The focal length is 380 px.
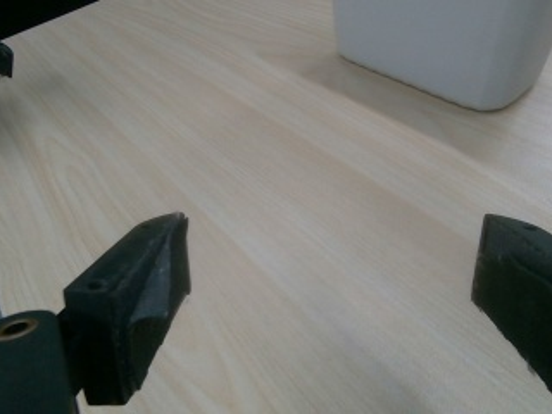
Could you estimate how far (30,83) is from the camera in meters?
0.36

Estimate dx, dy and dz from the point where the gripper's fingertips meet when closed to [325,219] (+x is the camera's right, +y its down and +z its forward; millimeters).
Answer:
(12, 0, 89)

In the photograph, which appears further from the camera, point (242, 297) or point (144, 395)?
point (242, 297)

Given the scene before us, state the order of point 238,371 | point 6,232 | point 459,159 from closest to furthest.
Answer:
1. point 238,371
2. point 459,159
3. point 6,232

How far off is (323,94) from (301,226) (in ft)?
0.39

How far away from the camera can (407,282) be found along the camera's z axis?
171 mm

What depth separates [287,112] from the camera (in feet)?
0.87

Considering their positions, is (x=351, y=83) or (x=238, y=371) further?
(x=351, y=83)

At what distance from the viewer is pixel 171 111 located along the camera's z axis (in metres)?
0.29

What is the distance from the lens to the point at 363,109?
0.26m

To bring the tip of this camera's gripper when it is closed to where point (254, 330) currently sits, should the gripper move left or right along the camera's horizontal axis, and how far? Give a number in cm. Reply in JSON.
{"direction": "left", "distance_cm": 2.4}

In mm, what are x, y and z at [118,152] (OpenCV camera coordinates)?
(-111, -38, 270)

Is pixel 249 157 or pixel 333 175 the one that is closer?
pixel 333 175

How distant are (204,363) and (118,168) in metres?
0.15

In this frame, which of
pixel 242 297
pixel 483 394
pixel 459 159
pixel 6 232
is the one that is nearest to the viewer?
pixel 483 394

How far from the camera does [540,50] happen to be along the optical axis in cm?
21.0

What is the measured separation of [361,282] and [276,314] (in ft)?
0.14

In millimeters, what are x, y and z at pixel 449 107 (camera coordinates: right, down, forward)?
(115, -66, 241)

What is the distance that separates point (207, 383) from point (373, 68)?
9.28 inches

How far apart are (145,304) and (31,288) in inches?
6.60

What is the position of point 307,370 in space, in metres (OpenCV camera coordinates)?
(0.013, 0.067, 0.154)

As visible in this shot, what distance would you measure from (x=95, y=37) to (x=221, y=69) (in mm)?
181

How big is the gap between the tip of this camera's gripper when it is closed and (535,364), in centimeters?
6.0

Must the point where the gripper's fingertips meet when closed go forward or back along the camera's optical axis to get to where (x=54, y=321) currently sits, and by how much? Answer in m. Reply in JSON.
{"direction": "back", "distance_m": 0.047}

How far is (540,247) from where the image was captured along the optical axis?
7.4 cm

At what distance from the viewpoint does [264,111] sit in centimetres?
27.2

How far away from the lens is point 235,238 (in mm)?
204
